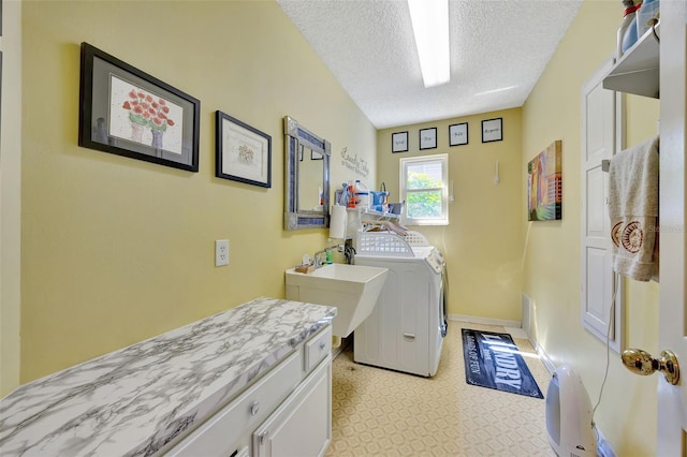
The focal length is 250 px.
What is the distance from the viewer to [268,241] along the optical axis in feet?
5.12

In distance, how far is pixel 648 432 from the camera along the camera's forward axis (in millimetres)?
1038

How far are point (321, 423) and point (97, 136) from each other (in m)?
1.48

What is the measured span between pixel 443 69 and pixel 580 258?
1859 millimetres

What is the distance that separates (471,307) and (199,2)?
12.4 feet

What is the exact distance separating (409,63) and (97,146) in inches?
91.0

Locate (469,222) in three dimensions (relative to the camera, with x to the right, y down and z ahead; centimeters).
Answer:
(166, -8, 331)

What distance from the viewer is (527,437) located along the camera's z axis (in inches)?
60.1

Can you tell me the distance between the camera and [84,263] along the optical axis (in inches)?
30.6

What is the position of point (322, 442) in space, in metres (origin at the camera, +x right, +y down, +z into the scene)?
(-0.11, 1.08, 1.26)

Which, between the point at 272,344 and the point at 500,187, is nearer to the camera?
the point at 272,344

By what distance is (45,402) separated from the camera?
604 mm

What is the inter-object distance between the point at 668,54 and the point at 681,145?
0.21m

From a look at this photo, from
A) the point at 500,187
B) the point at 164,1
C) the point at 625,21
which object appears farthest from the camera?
the point at 500,187

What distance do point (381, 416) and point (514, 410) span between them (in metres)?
0.93

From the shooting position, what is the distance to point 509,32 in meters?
1.89

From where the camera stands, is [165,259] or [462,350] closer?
[165,259]

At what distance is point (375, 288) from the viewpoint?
5.60ft

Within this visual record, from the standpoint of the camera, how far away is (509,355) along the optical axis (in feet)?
8.00

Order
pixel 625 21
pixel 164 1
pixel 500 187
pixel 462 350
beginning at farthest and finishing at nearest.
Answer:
pixel 500 187, pixel 462 350, pixel 164 1, pixel 625 21

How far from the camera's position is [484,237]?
325 centimetres

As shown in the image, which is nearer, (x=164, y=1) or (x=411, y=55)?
(x=164, y=1)

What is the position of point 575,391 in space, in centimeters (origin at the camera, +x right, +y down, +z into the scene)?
(116, 81, 125)
